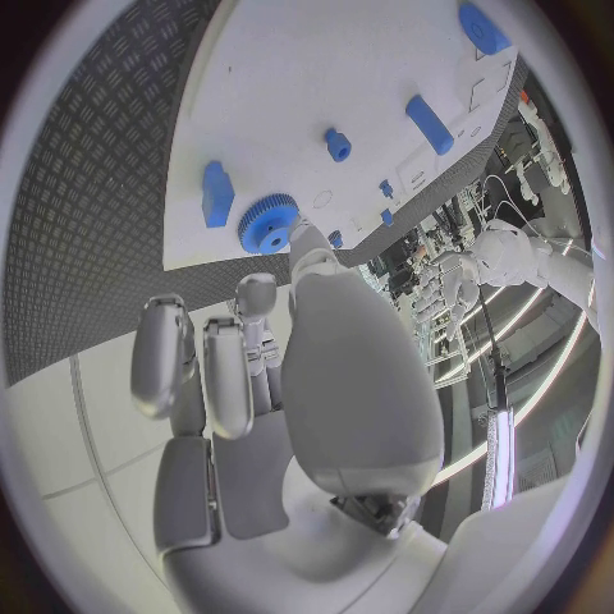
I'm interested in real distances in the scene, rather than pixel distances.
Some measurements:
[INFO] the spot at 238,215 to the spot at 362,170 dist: 13.2 cm.
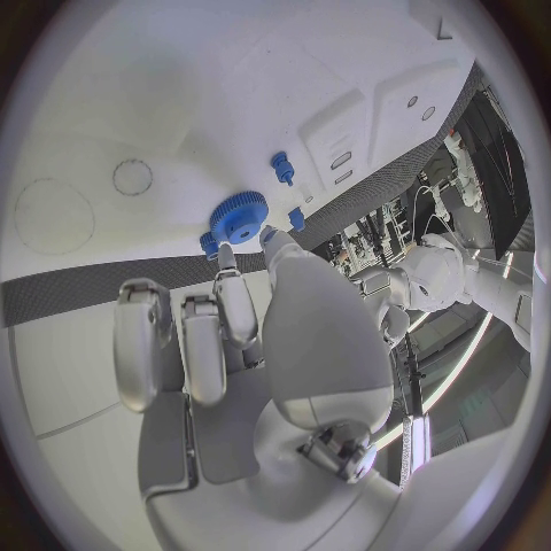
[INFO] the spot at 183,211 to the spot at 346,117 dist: 14.1 cm.
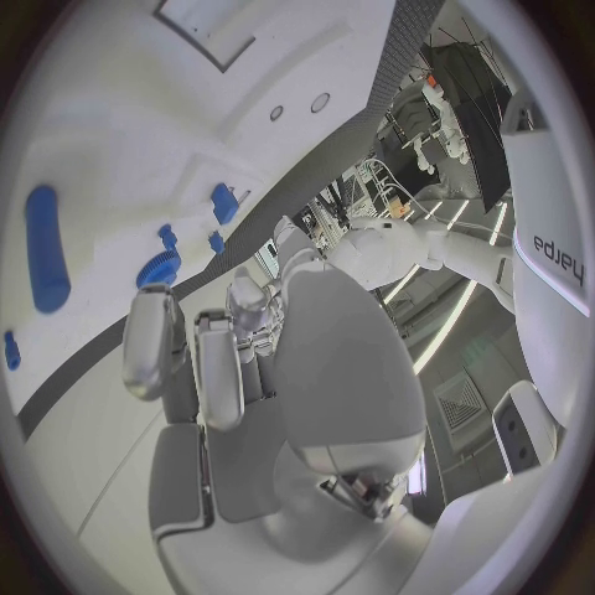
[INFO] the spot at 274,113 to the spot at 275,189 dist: 18.0 cm.
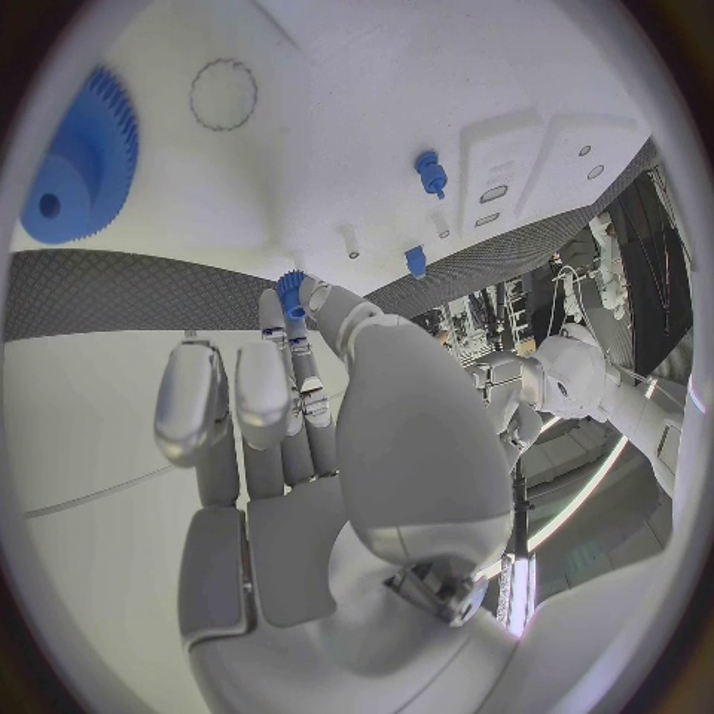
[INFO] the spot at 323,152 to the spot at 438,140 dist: 6.2 cm.
